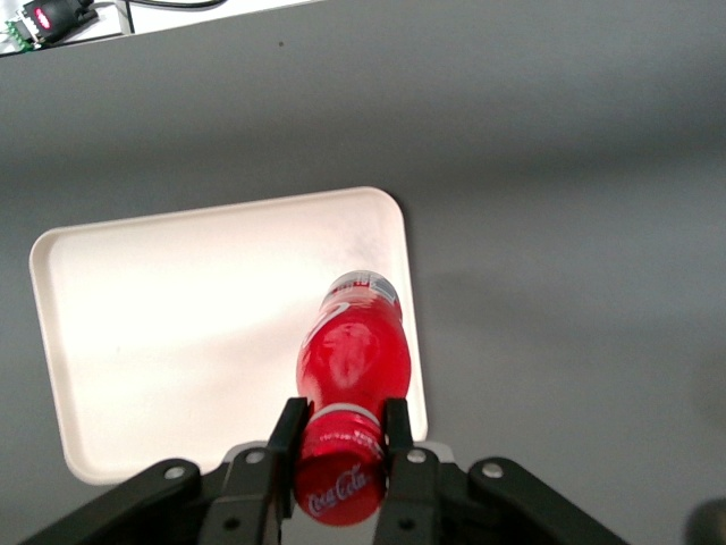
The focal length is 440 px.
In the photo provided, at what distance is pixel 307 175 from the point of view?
1.360 ft

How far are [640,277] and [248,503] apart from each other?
1.426ft

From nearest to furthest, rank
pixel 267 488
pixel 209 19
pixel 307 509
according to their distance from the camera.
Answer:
pixel 267 488 → pixel 307 509 → pixel 209 19

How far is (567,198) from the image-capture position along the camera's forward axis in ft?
1.341

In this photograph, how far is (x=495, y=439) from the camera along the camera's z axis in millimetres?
432

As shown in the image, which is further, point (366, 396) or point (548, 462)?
point (548, 462)

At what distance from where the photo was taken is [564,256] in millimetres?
414

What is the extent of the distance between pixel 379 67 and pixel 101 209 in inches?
11.84

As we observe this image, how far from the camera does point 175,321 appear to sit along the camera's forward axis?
0.430 m

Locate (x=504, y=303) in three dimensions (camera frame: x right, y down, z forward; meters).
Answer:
(0.131, 0.029, 0.420)

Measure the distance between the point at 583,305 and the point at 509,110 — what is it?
198 mm

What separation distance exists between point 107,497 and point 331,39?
408mm

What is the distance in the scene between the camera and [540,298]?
16.46 inches

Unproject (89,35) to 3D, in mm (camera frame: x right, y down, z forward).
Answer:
(-266, -226, 412)

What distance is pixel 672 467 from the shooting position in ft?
1.404

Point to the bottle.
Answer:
(352, 363)

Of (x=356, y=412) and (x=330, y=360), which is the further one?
(x=330, y=360)

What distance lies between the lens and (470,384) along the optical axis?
0.428 metres
